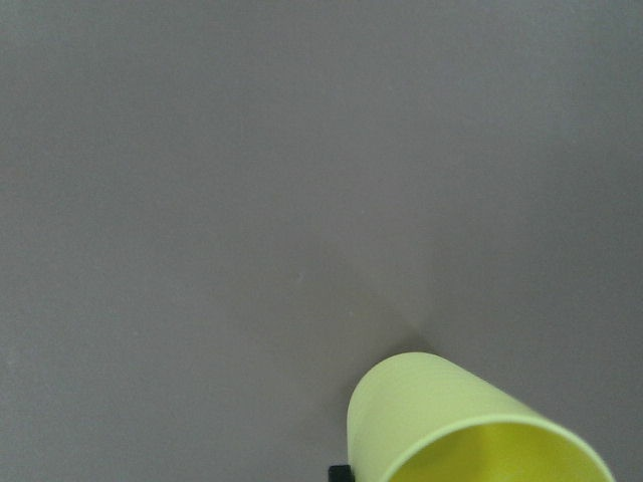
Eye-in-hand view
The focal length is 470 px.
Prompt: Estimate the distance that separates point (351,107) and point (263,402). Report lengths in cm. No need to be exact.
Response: My estimate is 14cm.

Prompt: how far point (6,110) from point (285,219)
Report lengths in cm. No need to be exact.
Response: About 12cm apart.

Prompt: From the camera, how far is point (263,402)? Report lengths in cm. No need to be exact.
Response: Around 21cm.

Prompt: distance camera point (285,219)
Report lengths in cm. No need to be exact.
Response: 21cm or so.

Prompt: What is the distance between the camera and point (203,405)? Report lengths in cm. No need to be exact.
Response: It's roughly 21cm from the lens.

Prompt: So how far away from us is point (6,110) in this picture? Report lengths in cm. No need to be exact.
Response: Roughly 19cm from the viewpoint.

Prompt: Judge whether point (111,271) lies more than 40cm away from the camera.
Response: no

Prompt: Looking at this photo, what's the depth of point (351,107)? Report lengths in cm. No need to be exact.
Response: 21cm, roughly.

